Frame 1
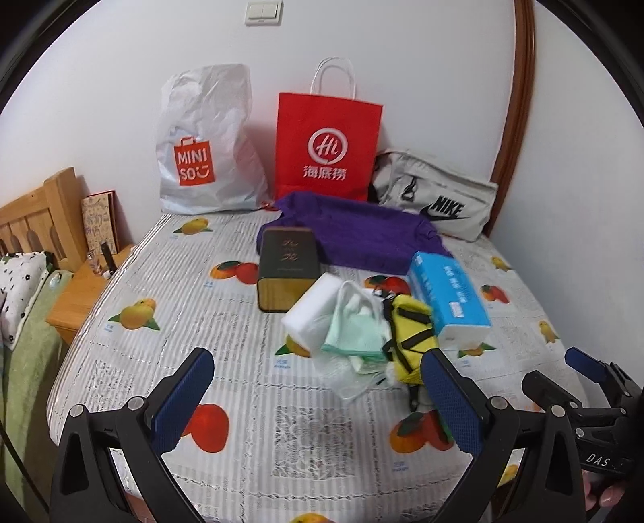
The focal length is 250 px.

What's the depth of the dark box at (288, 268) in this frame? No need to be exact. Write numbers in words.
twelve inches
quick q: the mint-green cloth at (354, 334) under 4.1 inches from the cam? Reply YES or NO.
NO
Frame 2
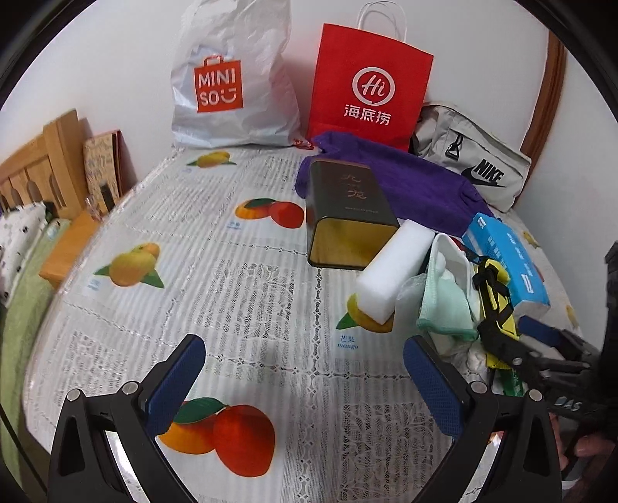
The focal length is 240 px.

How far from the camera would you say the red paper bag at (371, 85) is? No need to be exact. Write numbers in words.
fourteen inches
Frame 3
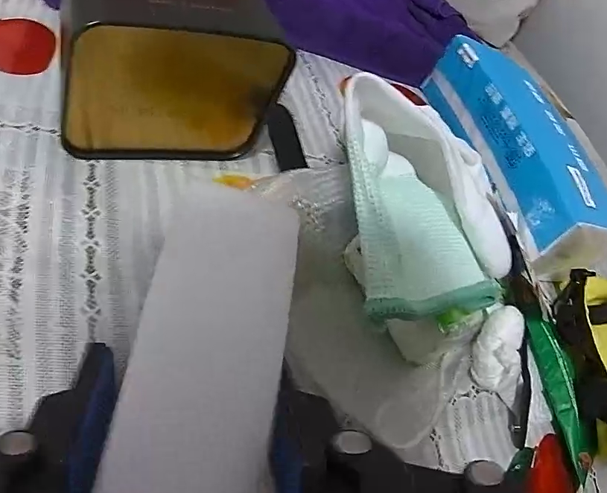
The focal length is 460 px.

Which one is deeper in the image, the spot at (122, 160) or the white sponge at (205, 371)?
the spot at (122, 160)
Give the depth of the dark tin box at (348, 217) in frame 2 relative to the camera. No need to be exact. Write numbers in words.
eight inches
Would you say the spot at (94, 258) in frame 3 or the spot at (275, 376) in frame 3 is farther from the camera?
the spot at (94, 258) in frame 3
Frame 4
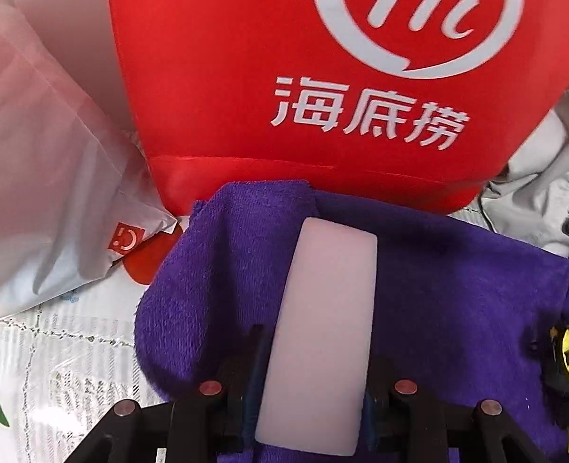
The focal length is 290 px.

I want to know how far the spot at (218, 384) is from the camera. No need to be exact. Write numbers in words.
three inches
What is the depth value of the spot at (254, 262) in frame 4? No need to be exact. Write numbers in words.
six inches
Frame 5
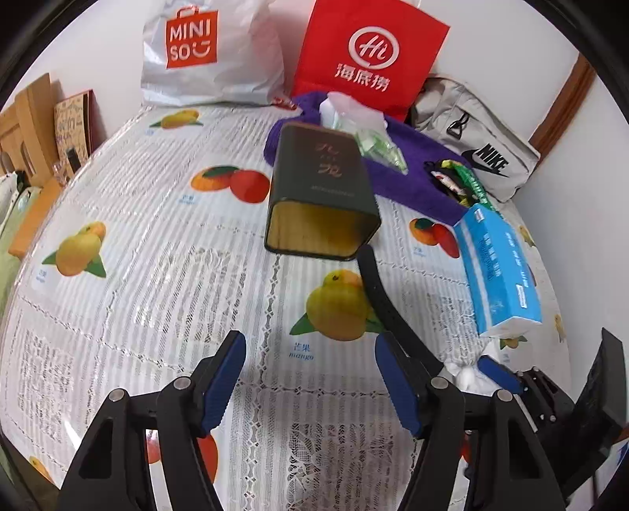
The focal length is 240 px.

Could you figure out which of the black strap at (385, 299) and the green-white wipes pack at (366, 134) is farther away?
the green-white wipes pack
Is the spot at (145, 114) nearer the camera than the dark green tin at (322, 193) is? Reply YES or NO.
NO
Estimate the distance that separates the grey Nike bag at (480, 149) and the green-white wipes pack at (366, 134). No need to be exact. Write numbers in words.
twelve inches
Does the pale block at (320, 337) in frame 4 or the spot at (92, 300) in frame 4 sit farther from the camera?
the spot at (92, 300) in frame 4
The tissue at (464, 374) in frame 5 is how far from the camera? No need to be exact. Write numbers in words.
seven inches
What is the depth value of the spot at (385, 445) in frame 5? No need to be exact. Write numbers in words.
six inches
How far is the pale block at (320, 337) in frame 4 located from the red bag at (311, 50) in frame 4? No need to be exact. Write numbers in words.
four inches
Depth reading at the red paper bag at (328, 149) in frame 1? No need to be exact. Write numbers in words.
twenty inches
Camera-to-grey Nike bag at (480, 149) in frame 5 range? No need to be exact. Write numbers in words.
fourteen inches
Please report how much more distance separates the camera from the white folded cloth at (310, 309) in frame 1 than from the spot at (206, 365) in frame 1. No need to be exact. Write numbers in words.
six inches
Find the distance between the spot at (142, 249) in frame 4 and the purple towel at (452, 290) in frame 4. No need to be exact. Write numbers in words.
eight inches
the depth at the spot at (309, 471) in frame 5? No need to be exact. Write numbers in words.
five inches
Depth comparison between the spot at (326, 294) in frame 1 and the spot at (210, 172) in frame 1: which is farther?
the spot at (210, 172) in frame 1
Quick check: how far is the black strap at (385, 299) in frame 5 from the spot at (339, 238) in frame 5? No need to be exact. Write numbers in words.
three inches
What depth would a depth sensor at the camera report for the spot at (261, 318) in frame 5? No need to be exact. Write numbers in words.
seven inches
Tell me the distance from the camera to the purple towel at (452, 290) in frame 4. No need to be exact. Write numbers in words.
seven inches
